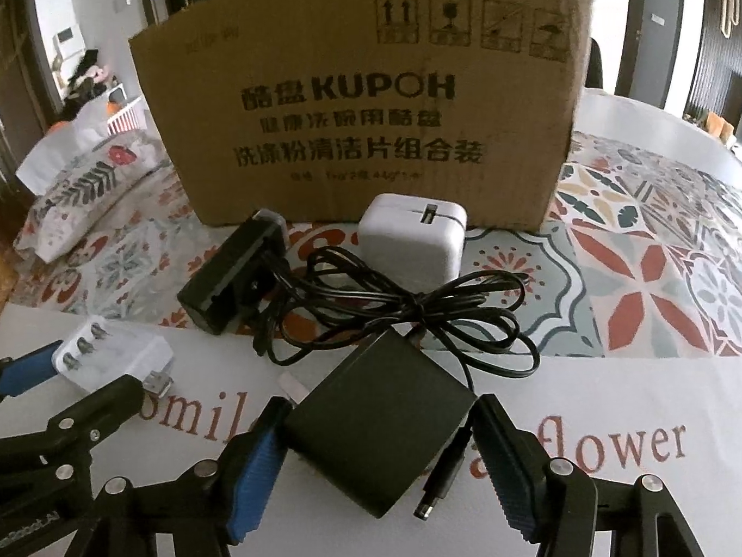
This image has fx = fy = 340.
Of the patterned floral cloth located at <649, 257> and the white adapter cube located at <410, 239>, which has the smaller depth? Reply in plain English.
Looking at the patterned floral cloth located at <649, 257> and the white adapter cube located at <410, 239>, what sits nearer the lens is the white adapter cube.
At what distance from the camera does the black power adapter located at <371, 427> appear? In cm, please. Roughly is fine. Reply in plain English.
Seen from the camera, the black power adapter located at <371, 427> lies at a depth of 10 cm.
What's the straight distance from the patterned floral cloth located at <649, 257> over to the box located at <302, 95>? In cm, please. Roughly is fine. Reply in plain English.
The distance separating the patterned floral cloth located at <649, 257> and the box located at <302, 95> is roughly 23 cm.
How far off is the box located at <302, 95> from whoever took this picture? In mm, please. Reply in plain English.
The box located at <302, 95> appears at a camera distance of 129 mm.
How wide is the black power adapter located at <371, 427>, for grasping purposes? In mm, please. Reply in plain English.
The real width of the black power adapter located at <371, 427> is roughly 40 mm.
